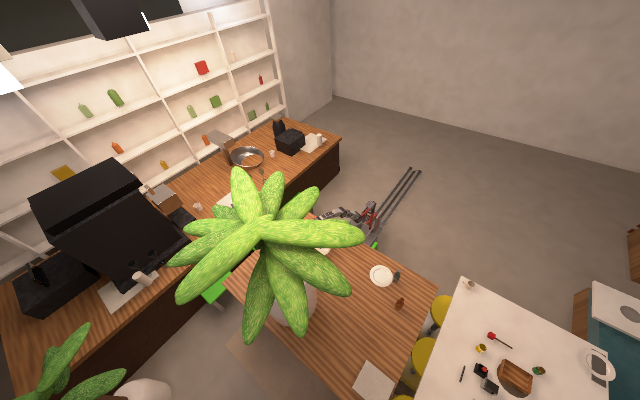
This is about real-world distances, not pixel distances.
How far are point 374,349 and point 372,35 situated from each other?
7178 millimetres

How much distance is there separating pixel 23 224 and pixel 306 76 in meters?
6.257

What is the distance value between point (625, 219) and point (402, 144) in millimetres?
4149

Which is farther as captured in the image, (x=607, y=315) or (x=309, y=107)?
(x=309, y=107)

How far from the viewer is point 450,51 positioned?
540.1 cm

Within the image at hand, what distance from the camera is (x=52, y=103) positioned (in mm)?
2852

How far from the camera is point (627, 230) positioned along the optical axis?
3.889 metres

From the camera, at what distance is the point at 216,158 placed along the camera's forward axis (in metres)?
4.461

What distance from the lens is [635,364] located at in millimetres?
2308

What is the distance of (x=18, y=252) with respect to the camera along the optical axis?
10.379ft

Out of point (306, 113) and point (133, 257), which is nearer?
point (133, 257)

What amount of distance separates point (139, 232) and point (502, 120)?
7.532 m

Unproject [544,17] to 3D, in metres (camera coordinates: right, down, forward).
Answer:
(4.142, -3.367, 4.244)

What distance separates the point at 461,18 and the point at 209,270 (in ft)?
22.035

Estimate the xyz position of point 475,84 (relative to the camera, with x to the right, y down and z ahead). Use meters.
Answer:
(3.717, -2.761, 5.497)

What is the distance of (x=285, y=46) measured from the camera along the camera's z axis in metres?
5.526

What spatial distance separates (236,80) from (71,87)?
245.4 cm

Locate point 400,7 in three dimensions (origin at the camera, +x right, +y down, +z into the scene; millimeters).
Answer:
(1913, -4576, 5467)

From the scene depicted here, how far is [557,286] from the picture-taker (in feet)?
11.035

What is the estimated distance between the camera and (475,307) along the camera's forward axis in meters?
2.520

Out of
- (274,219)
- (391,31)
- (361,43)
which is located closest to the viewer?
(274,219)

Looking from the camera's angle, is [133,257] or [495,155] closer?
[133,257]

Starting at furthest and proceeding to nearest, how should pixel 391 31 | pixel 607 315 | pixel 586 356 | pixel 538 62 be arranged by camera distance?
pixel 391 31 > pixel 538 62 > pixel 607 315 > pixel 586 356
